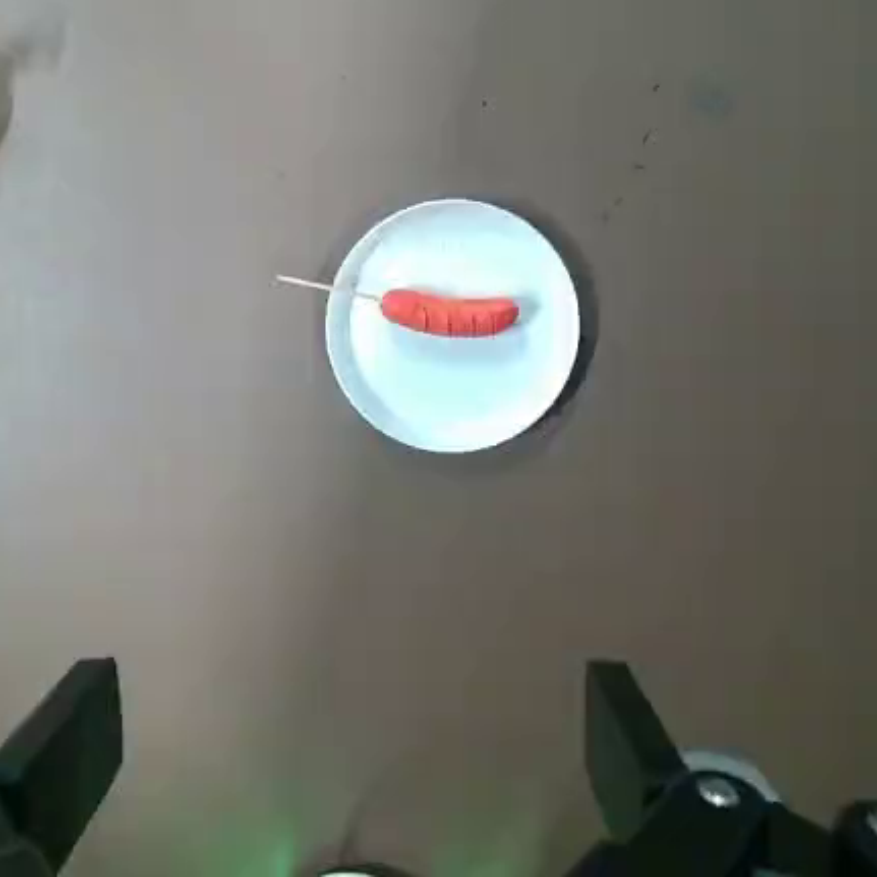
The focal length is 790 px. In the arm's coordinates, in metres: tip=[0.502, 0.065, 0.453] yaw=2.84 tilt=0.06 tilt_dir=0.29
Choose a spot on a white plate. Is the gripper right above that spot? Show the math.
White plate: at (436, 393)
Spot straight below the gripper: (419, 378)
Error right in the picture ≈ 0.013 m
Error up in the picture ≈ -0.012 m
Picture right, in the arm's axes = (cos(yaw), sin(yaw)) = (cos(2.84), sin(2.84)) = (-0.955, 0.297)
Picture up, in the arm's axes = (-sin(yaw), cos(yaw)) = (-0.297, -0.955)
Move = error right * picture right + error up * picture up = 0.013 * (-0.955, 0.297) + (-0.012) * (-0.297, -0.955) = (-0.009, 0.015) m
Target = tip + move = (0.502, 0.065) + (-0.009, 0.015) = (0.493, 0.080) m
Distance to move = sqrt((-0.009)^2 + 0.015^2) = 0.017 m
Lined up (within 0.02 m)? 0.017 < 0.02, so yes
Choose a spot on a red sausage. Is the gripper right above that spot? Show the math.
Red sausage: at (424, 312)
Spot straight below the gripper: (419, 378)
Error right in the picture ≈ 0.004 m
Error up in the picture ≈ 0.051 m
Picture right, in the arm's axes = (cos(yaw), sin(yaw)) = (cos(2.84), sin(2.84)) = (-0.955, 0.297)
Picture up, in the arm's axes = (-sin(yaw), cos(yaw)) = (-0.297, -0.955)
Move = error right * picture right + error up * picture up = 0.004 * (-0.955, 0.297) + 0.051 * (-0.297, -0.955) = (-0.019, -0.048) m
Target = tip + move = (0.502, 0.065) + (-0.019, -0.048) = (0.483, 0.017) m
Distance to move = sqrt((-0.019)^2 + (-0.048)^2) = 0.052 m
Lined up (within 0.02 m)? 0.052 >= 0.02, so no
